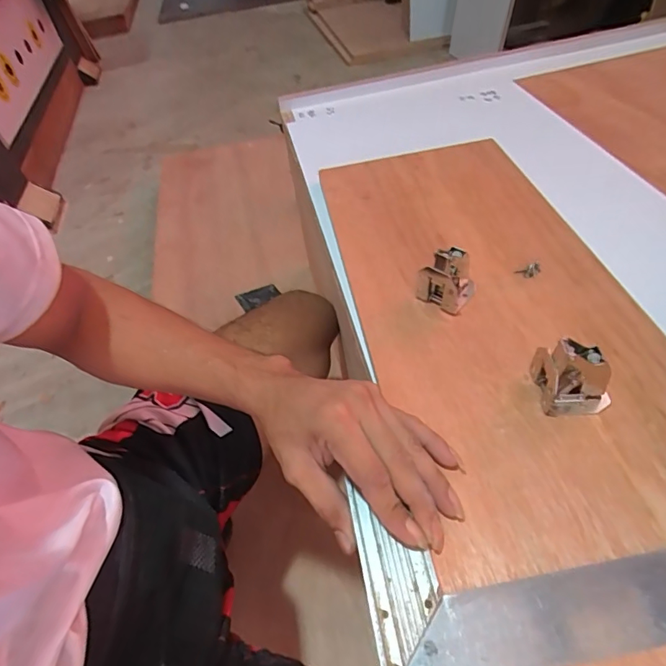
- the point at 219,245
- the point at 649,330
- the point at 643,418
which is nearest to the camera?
the point at 643,418

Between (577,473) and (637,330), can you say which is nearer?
(577,473)

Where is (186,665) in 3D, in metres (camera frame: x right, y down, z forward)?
(-0.111, 0.253, 0.355)

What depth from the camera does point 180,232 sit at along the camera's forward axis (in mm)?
1275

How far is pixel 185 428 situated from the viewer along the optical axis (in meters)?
0.508

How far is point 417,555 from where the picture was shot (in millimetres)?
292

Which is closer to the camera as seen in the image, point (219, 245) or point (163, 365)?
point (163, 365)

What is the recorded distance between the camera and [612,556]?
0.932 feet

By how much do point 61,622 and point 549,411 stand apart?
0.365m

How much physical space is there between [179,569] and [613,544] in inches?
12.74

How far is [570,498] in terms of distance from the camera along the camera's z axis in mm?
311

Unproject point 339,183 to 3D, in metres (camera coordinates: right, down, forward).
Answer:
(0.008, -0.191, 0.595)

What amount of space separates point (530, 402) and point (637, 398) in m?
0.081

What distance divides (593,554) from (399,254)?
313mm

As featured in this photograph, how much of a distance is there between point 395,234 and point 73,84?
2.495 m

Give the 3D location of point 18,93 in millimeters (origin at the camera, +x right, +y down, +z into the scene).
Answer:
(-1072, -815, 1592)

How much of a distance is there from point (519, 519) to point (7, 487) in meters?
0.351

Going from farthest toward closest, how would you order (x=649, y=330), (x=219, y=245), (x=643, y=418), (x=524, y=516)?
(x=219, y=245) → (x=649, y=330) → (x=643, y=418) → (x=524, y=516)

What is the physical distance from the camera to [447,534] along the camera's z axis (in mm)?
303

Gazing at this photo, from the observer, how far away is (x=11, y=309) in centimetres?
33.3

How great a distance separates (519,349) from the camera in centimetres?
39.3

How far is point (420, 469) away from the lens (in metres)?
0.311

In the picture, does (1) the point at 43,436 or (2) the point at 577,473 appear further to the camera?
(1) the point at 43,436
